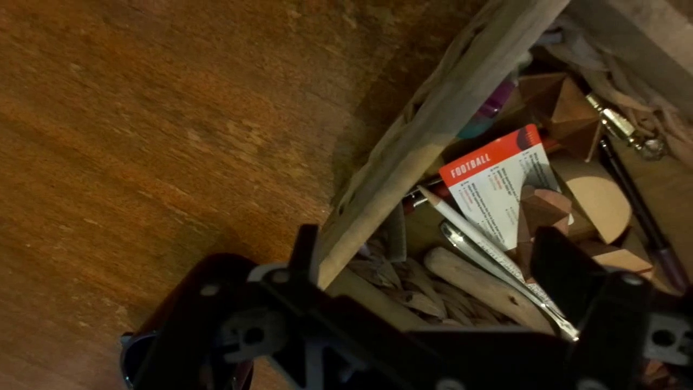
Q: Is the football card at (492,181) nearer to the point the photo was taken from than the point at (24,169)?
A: yes
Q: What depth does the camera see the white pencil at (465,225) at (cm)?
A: 27.6 cm
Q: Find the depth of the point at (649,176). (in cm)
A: 26.2 cm
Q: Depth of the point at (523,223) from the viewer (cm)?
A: 27.1 cm
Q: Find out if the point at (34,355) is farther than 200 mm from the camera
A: yes
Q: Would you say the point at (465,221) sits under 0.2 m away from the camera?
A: no
